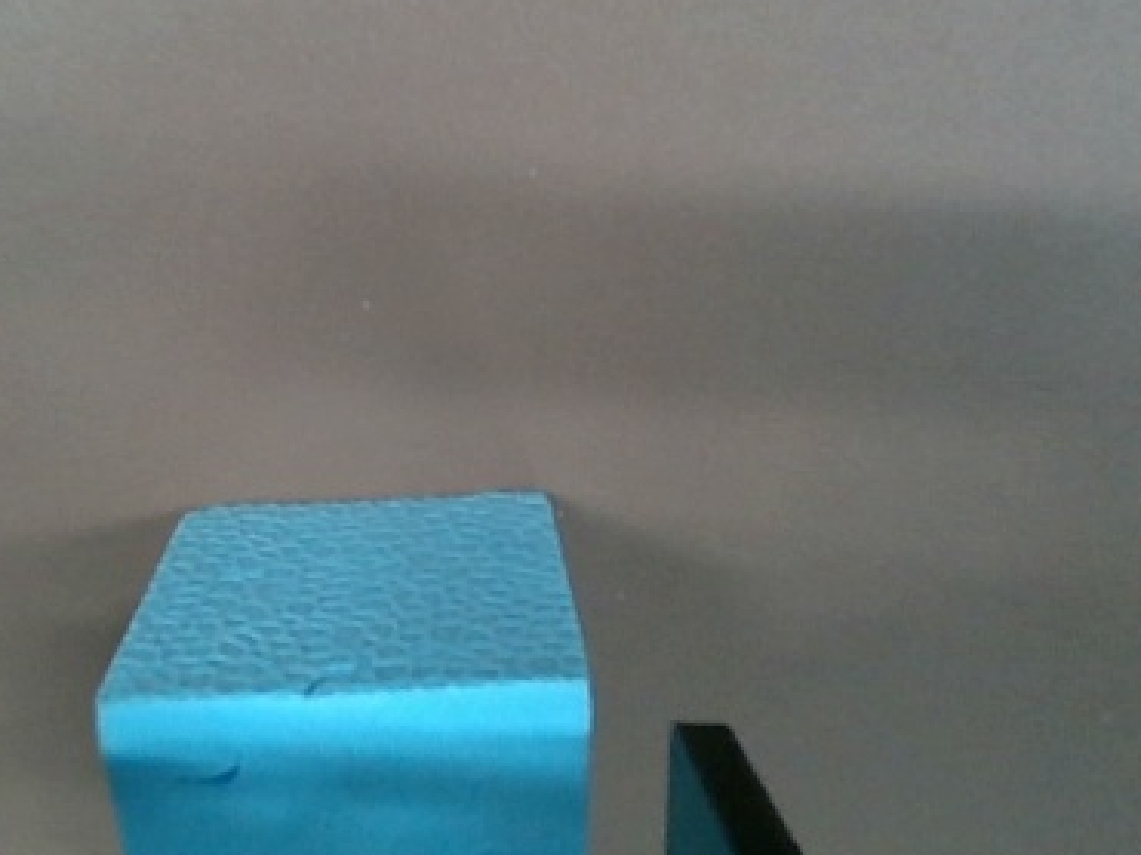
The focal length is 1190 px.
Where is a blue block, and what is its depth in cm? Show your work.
Location: (349, 687)
Opposite edges: (113, 781), (586, 769)
Apparent span = sqrt((586 - 113)^2 + (781 - 769)^2) = 473 px
True span: about 5.5 cm
Distance from the camera = focal length * true span / apparent span = 1190 * 5.5 / 473 = 13.8 cm
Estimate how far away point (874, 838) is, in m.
0.205
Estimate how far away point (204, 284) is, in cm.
18.3
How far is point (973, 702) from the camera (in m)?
0.199
